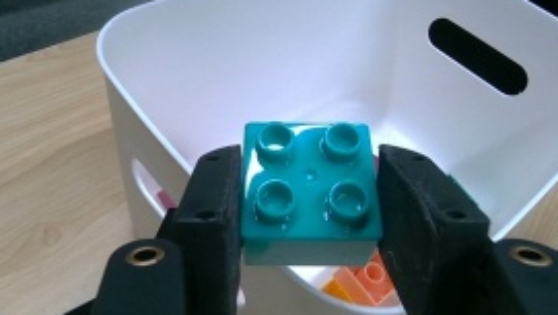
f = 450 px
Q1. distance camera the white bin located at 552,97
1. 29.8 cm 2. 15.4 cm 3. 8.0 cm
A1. 1

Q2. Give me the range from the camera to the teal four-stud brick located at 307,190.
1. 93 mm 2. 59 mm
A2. 1

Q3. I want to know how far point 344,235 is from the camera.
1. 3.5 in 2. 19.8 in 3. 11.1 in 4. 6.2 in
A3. 1

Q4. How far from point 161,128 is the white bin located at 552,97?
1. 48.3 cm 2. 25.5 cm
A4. 2

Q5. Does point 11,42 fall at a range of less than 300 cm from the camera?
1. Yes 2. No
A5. 1

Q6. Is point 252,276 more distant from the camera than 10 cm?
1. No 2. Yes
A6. 2

